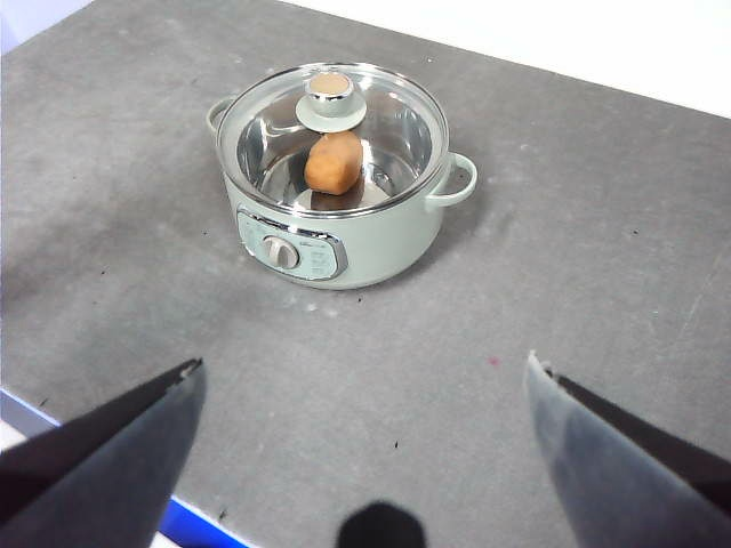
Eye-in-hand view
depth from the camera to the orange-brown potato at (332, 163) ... 0.562 metres
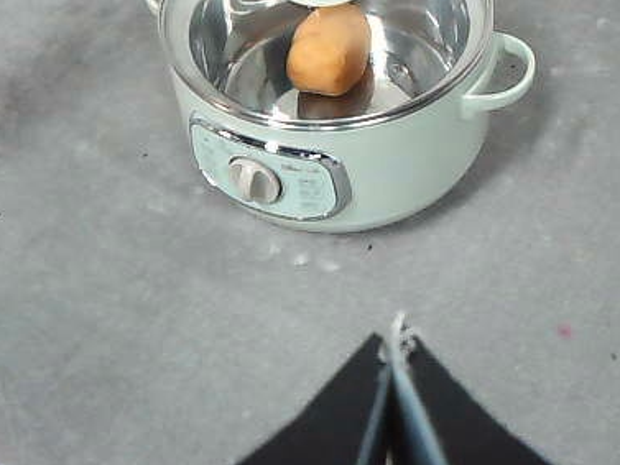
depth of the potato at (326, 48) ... 0.558 metres
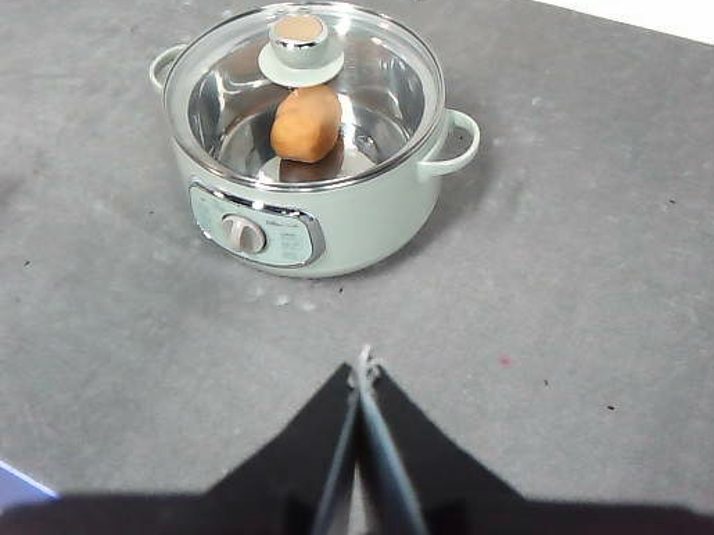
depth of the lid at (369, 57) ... 0.578 metres
